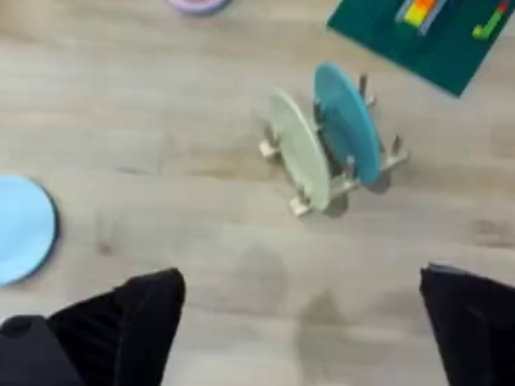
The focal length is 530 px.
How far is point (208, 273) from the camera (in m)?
0.521
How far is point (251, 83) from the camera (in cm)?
55.3
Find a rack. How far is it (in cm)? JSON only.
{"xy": [322, 191], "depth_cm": 45.5}
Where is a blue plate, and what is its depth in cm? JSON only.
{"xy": [0, 228], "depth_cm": 53.7}
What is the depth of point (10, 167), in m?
0.554
